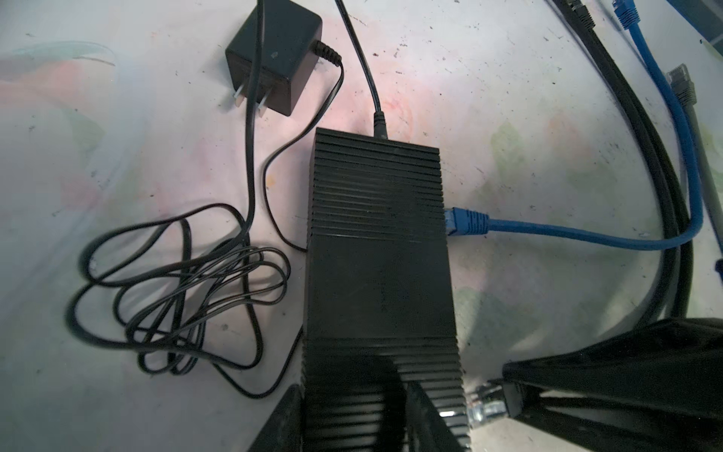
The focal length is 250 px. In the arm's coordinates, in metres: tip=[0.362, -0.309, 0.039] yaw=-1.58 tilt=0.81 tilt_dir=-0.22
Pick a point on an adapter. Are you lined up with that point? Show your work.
Adapter: at (292, 29)
Where the gripper would land if lowered vertically: (349, 394)
Gap right in the picture ≈ -0.033 m
Gap up in the picture ≈ 0.167 m
Picture right, in the arm's axes = (cos(yaw), sin(yaw)) = (cos(-1.58), sin(-1.58)) = (-0.009, -1.000)
Picture up, in the arm's axes = (-sin(yaw), cos(yaw)) = (1.000, -0.009)
Move = gap right * picture right + gap up * picture up = -0.033 * (-0.009, -1.000) + 0.167 * (1.000, -0.009) = (0.167, 0.031) m
Goal = tip + move = (0.362, -0.309) + (0.167, 0.031) = (0.529, -0.278) m
Length of the move = sqrt(0.167^2 + 0.031^2) = 0.170 m
Lined up (within 0.02 m)? 0.170 >= 0.02, so no
